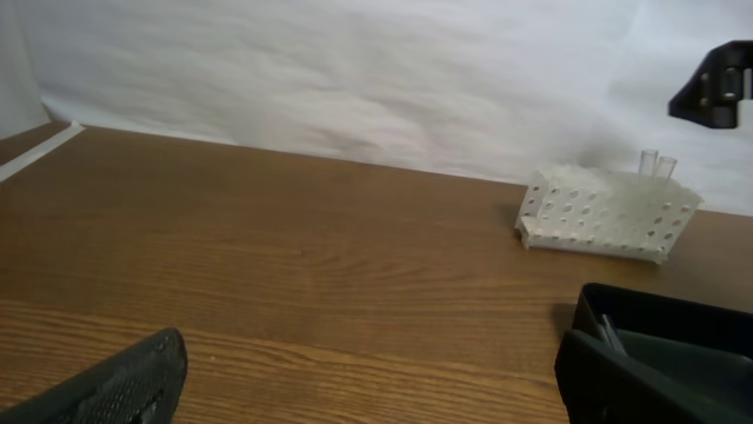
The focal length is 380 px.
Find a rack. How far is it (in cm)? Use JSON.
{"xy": [601, 212], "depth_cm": 45.3}
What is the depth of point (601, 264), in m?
0.461
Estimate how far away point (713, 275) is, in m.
0.464
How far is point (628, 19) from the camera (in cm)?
51.0
